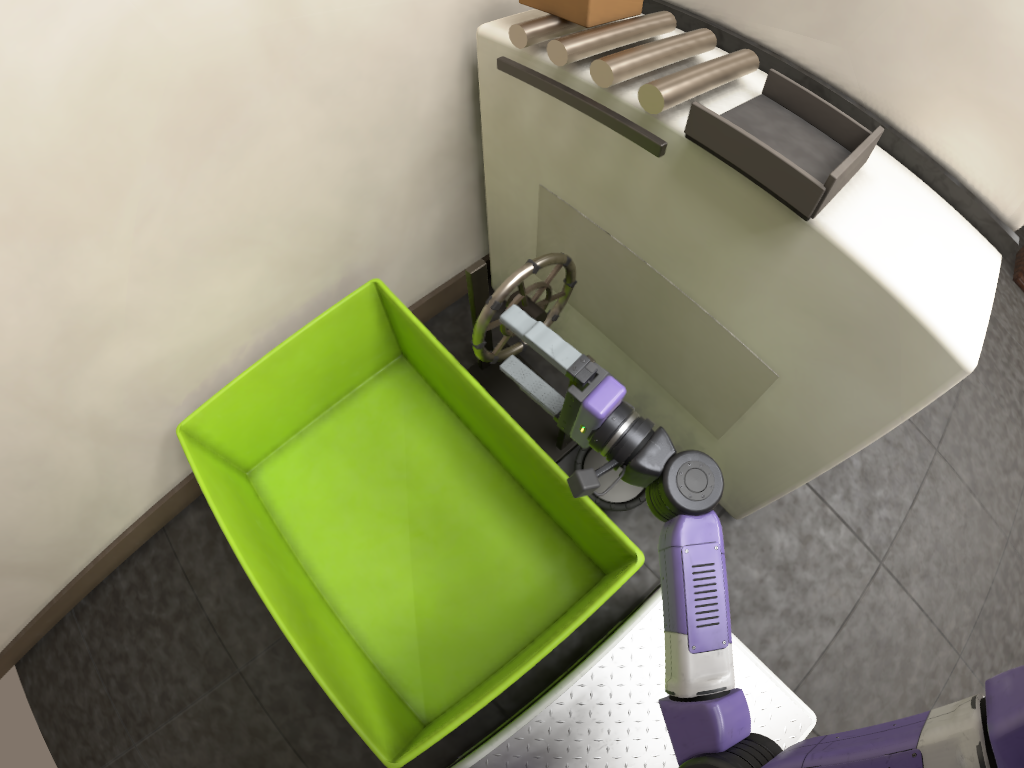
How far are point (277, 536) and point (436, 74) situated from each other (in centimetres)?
113.4

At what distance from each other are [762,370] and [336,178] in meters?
0.886

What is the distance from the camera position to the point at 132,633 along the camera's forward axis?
1014 mm

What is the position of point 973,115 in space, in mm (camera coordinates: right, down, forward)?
(721, -419, 449)

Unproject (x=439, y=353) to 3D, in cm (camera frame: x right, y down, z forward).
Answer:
(-15.2, -6.4, 103.2)

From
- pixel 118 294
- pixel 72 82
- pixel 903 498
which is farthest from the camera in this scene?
pixel 903 498

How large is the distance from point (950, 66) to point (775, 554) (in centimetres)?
117.6

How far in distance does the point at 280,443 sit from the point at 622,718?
109.5cm

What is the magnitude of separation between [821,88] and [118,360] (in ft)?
4.650

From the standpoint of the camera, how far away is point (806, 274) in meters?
0.593

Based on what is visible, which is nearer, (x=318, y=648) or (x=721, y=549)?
(x=721, y=549)

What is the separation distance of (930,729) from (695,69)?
79.3 cm

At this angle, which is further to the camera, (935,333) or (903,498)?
(903,498)

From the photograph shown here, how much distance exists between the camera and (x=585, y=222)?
36.62 inches

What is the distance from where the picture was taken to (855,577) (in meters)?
1.088

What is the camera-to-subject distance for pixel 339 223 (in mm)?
991

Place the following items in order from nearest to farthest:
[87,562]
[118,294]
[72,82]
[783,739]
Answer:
[72,82], [118,294], [783,739], [87,562]

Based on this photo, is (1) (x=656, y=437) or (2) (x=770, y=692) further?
(2) (x=770, y=692)

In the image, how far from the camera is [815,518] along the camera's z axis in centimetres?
117.4

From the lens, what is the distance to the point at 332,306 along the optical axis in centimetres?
107.4

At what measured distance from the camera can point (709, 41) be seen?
646 mm

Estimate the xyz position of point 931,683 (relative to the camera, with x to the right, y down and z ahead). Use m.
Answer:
(1.256, 0.897, 0.906)

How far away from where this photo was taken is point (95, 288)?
645 mm
